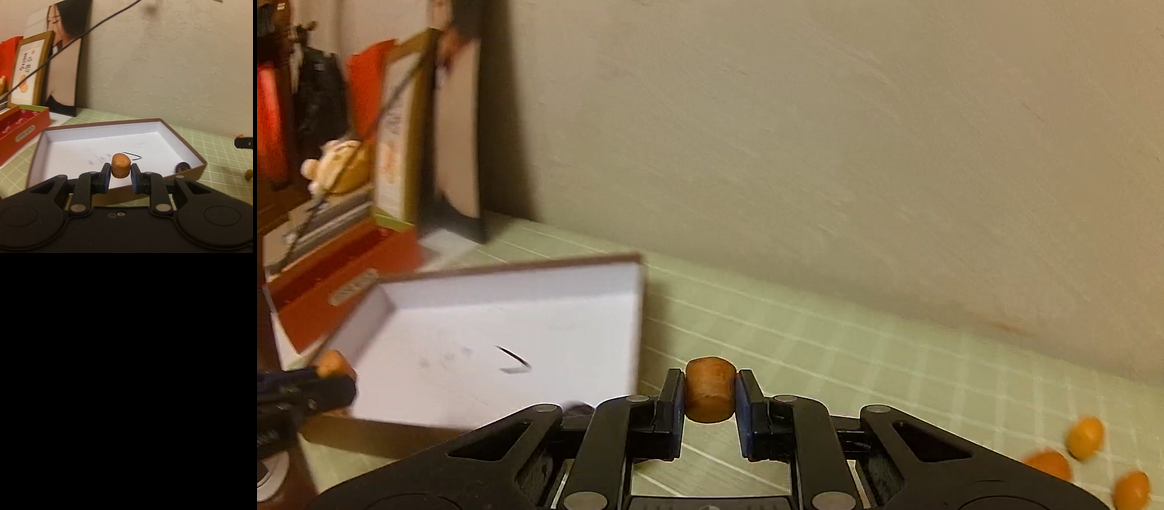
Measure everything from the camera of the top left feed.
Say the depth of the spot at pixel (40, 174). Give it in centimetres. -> 24 centimetres.
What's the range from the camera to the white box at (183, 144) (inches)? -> 13 inches.
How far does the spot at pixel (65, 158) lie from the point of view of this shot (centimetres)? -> 30 centimetres.
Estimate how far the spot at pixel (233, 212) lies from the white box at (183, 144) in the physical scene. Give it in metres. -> 0.29 metres.
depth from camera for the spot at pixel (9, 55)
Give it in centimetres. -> 49 centimetres.
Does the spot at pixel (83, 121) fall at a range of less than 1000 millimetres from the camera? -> Yes.
